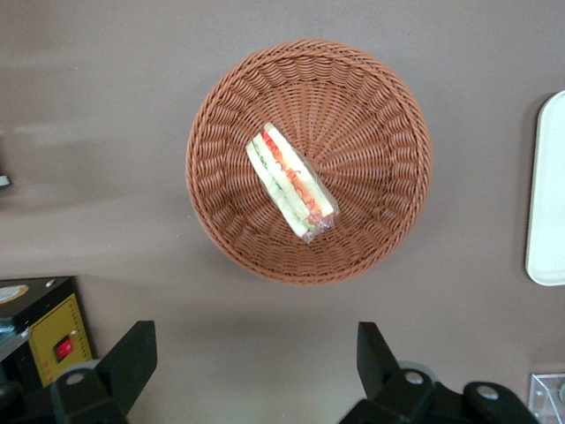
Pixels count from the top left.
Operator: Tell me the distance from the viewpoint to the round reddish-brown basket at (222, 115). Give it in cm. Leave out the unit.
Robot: 41
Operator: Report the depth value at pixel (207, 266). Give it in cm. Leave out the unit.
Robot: 51
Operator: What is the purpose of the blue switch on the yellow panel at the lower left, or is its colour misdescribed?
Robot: The switch is red, not blue.
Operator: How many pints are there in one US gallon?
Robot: Eight pints
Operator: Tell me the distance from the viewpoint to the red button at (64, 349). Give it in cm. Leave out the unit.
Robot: 49
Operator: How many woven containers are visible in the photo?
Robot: Only one
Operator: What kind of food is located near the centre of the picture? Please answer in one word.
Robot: Sandwich
